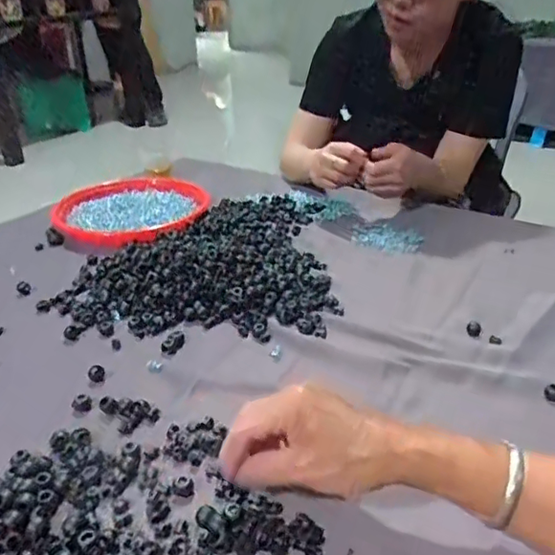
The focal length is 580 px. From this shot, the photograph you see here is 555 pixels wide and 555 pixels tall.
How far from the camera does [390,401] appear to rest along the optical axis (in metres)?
0.552

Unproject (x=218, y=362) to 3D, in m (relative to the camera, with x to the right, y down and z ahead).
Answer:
(-0.060, 0.087, 0.588)

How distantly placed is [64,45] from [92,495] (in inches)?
103.15

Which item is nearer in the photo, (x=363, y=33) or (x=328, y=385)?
(x=328, y=385)

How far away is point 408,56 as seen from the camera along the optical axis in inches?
37.64

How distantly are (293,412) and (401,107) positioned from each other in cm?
91.7

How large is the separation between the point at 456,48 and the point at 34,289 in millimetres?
703

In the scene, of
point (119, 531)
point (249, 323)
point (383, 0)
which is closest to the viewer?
point (119, 531)

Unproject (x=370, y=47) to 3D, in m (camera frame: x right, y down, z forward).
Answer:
(0.159, -0.392, 0.981)

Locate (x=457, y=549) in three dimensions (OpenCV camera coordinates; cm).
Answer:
(12.3, 18.6, 39.3)

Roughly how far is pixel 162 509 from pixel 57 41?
263.0 cm

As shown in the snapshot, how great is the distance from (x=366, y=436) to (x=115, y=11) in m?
2.638

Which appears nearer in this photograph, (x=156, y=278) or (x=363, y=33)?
(x=156, y=278)

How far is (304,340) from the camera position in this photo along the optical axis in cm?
59.2

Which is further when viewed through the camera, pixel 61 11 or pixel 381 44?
pixel 61 11

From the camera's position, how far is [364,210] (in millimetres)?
896

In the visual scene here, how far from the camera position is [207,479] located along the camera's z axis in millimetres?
442

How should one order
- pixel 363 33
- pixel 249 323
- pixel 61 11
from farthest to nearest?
pixel 61 11
pixel 363 33
pixel 249 323

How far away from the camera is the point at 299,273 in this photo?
0.706m

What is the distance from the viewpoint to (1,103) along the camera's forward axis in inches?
100.54

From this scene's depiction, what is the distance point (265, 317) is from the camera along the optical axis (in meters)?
0.629

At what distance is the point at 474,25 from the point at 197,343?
590mm

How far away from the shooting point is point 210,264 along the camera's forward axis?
2.223 ft
